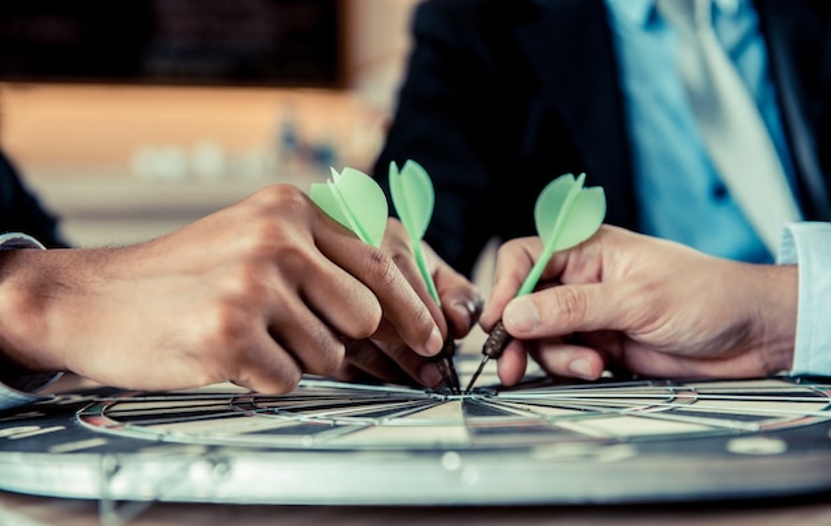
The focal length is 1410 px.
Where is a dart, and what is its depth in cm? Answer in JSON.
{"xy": [416, 226], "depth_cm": 78.7}
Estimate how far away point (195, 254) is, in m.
0.661
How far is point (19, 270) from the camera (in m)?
0.701
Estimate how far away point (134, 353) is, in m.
0.657
